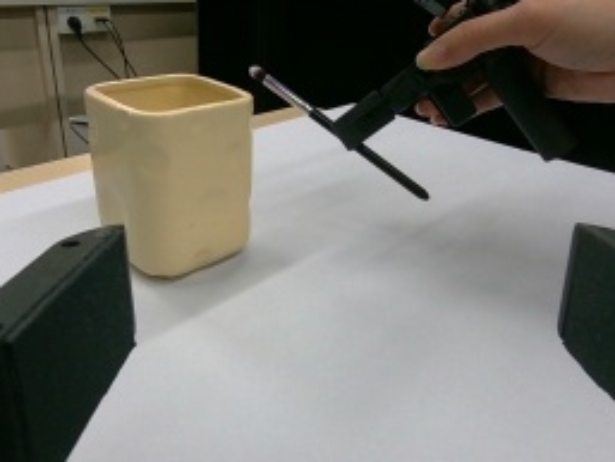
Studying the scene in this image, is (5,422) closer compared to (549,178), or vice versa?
(5,422)

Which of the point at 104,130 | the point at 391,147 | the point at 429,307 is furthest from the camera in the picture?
the point at 391,147

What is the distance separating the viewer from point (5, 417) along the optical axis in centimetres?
6.2

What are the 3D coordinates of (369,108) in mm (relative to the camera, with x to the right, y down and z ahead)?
(42, -82, 344)

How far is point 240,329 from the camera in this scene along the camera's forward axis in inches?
11.64

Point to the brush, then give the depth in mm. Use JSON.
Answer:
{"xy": [338, 132], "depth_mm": 357}

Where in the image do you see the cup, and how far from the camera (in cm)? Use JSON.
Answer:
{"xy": [173, 171], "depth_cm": 28.9}

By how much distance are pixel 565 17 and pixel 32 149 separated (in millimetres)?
1914

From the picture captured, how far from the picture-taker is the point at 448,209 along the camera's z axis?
0.459 metres

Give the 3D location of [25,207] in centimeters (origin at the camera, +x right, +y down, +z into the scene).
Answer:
(-22.3, -1.9, 40.8)

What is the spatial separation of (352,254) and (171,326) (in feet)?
0.470

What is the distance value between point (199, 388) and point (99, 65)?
164.8cm

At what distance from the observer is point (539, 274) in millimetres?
371

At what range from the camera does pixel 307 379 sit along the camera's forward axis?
265mm

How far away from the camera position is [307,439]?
0.763ft

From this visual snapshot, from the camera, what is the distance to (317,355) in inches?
11.09

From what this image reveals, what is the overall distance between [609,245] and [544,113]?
0.274m

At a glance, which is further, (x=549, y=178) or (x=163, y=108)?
(x=549, y=178)

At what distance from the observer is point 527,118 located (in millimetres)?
334
